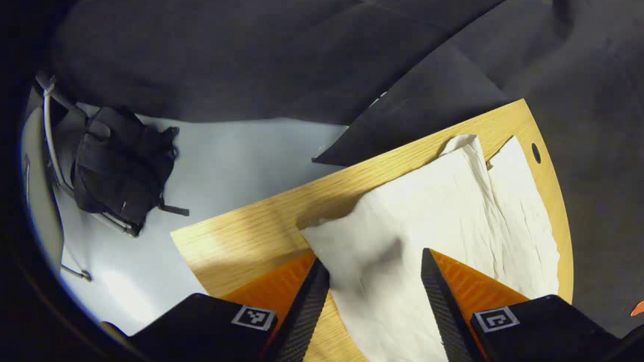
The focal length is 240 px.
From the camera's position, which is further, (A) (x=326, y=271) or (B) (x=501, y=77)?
(B) (x=501, y=77)

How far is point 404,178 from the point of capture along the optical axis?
0.655 ft

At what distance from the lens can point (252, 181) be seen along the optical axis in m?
0.904

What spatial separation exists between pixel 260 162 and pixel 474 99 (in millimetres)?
794

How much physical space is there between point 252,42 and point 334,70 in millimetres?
244

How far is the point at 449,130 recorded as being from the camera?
0.844ft

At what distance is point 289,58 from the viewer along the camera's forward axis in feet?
1.646

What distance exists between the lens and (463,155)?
22.8 centimetres

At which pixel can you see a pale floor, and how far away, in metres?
[227,150], 0.869 metres

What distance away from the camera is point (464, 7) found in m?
0.305

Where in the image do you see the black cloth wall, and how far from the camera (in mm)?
(317, 17), 368 mm

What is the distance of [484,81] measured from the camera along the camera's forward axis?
47.2 centimetres

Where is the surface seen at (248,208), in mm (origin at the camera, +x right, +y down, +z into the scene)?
(-49, 21, 152)

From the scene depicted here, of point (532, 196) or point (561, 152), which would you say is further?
point (561, 152)

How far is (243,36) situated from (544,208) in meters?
0.769

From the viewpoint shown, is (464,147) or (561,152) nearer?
(464,147)

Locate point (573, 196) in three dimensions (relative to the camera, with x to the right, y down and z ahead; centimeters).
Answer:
(73.4, 9.2, 40.8)

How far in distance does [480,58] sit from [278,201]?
61.3 cm

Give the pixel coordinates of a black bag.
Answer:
[120,165]

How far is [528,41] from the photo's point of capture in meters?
0.311

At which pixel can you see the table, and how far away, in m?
[250, 240], 0.149 m
